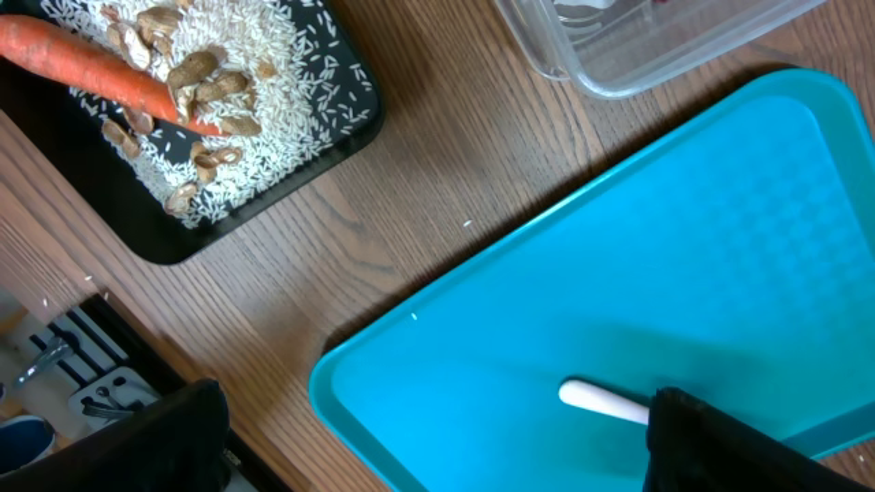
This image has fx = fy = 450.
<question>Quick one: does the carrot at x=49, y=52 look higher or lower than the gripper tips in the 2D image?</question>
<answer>higher</answer>
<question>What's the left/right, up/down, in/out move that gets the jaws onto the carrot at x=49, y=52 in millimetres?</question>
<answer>218mm left, 62mm up, 197mm forward</answer>
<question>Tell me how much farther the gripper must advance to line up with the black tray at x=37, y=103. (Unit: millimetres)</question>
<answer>213mm</answer>
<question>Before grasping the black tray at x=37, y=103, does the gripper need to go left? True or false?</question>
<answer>true</answer>
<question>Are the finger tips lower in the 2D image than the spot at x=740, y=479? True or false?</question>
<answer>false</answer>
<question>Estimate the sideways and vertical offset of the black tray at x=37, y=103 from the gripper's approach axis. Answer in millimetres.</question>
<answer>249mm left, 33mm up</answer>
